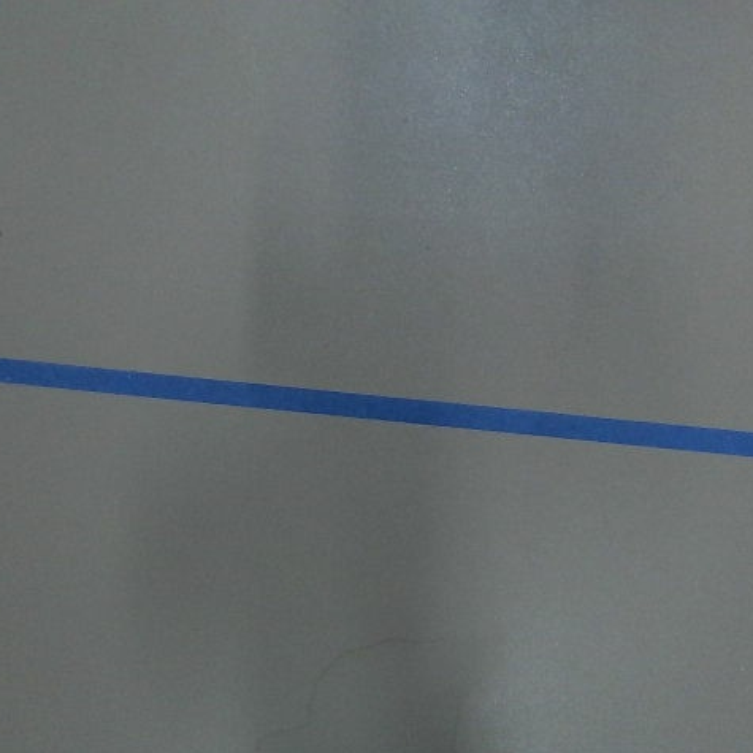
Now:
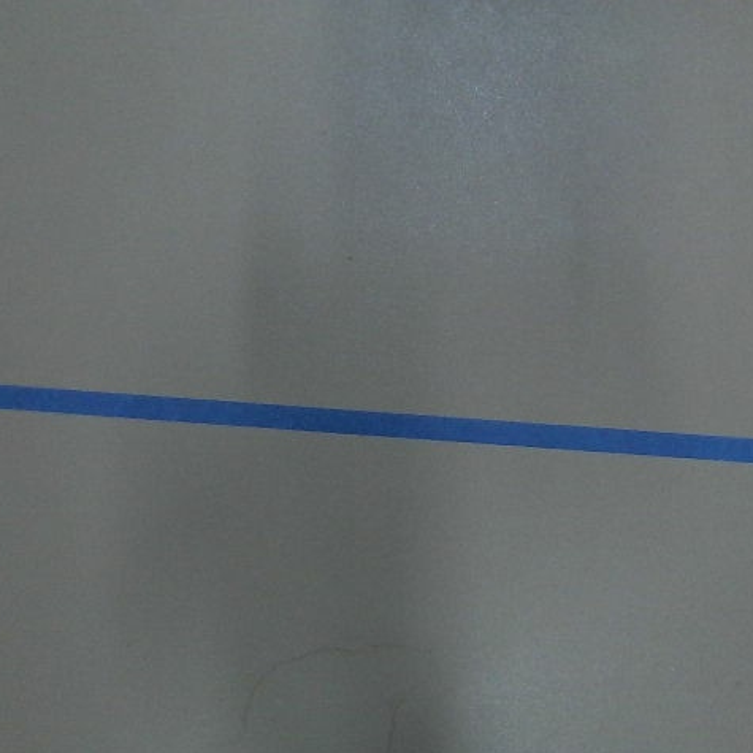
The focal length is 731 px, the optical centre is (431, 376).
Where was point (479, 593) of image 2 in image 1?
[549, 587]
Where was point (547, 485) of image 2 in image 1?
[620, 481]
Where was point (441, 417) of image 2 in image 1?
[515, 410]
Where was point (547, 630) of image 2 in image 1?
[617, 626]
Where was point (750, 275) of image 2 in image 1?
out of view
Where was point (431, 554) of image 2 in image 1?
[502, 546]
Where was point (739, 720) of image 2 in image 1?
out of view
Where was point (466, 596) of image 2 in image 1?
[536, 590]
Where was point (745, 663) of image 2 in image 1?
out of view
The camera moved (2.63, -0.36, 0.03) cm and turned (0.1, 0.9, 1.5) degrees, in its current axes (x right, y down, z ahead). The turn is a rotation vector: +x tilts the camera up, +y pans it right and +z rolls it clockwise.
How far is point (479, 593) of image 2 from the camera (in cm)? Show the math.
In image 1: (549, 587)
Lens distortion: small
Corrected for the turn = (549, 587) rotated by (-0.1, -0.9, -1.5) degrees = (543, 585)
Parallax in x = 543 - 479 = 64 px
Pixels from centre = 543 - 431 = 112 px
Depth = (focal length × move right - pixels from centre × move ahead) / parallax = (731 × 2.63 - 112 × 0.03) / 64 = (1922.53 - 3.36) / 64 = 1919.17 / 64 = 30.0 cm
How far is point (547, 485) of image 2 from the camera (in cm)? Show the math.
In image 1: (620, 481)
Lens distortion: small
Corrected for the turn = (620, 481) rotated by (-0.1, -0.9, -1.5) degrees = (611, 477)
Parallax in x = 611 - 547 = 64 px
Pixels from centre = 611 - 431 = 180 px
Depth = (focal length × move right - pixels from centre × move ahead) / parallax = (731 × 2.63 - 180 × 0.03) / 64 = (1922.53 - 5.4) / 64 = 1917.13 / 64 = 30.0 cm
